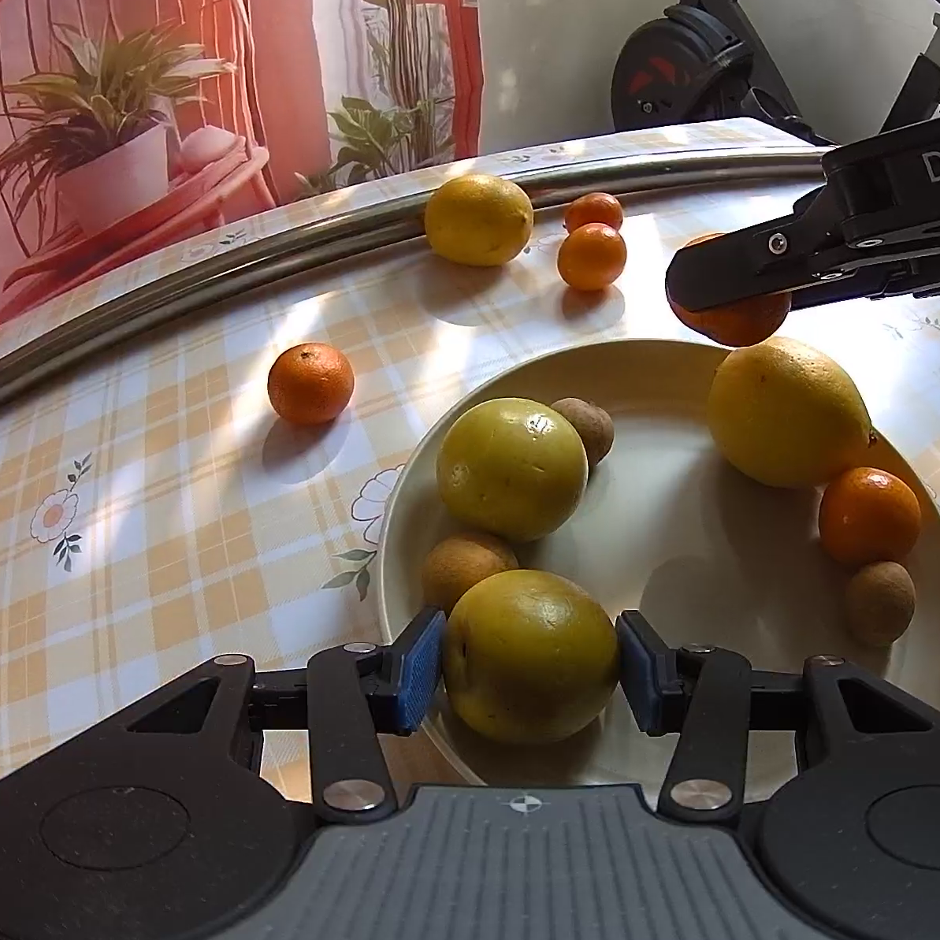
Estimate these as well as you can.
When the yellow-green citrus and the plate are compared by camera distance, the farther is the plate.
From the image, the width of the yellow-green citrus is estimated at 0.040 meters.
